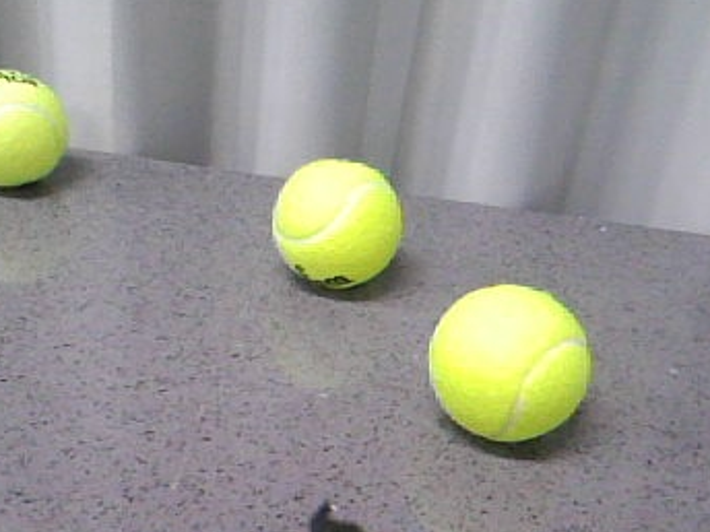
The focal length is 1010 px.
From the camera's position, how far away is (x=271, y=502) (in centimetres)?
38.7

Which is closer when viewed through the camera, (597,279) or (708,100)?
(597,279)

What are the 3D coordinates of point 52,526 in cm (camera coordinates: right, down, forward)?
(-11.0, 9.5, 36.0)

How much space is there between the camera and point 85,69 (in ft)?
2.093

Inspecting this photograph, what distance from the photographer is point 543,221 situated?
650 mm

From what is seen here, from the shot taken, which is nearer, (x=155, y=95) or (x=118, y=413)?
(x=118, y=413)

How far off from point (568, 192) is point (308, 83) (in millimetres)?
189

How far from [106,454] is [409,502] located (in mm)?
122

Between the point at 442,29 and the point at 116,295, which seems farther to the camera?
the point at 442,29

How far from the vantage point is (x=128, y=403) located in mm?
430

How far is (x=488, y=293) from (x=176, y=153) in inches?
12.60

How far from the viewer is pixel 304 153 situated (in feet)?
2.159

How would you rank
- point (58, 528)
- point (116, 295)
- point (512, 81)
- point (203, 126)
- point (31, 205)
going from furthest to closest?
point (203, 126) → point (512, 81) → point (31, 205) → point (116, 295) → point (58, 528)

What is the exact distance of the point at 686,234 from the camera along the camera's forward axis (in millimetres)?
659

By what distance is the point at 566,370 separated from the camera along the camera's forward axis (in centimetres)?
41.4

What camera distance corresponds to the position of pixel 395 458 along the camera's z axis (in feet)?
1.376

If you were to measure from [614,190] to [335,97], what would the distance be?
0.644 feet

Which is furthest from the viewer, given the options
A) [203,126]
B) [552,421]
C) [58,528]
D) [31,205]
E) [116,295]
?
[203,126]

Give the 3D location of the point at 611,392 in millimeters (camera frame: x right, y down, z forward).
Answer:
(121, 60, 486)

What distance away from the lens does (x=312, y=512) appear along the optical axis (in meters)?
0.385

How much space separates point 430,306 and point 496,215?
0.443 ft

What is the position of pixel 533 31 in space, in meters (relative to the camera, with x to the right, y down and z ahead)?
(0.104, -0.137, 0.616)

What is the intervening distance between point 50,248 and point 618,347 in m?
0.302
